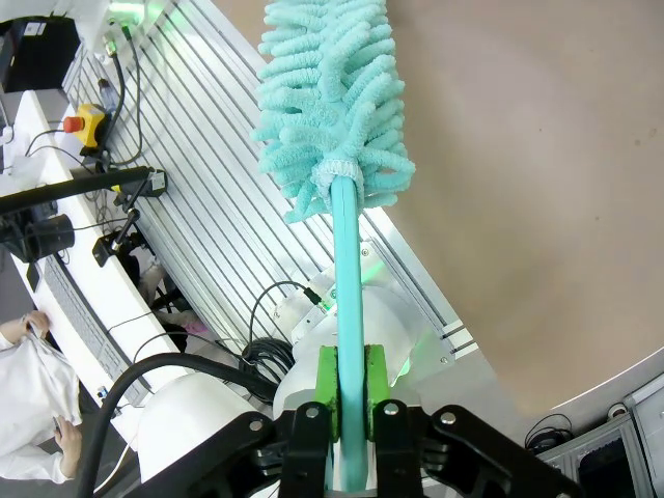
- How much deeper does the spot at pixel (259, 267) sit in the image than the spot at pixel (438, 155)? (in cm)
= 31.1
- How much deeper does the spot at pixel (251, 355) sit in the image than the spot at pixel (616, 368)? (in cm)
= 37.6
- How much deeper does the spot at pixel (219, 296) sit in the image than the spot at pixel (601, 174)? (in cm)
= 45.8
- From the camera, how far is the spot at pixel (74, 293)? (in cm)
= 77.9
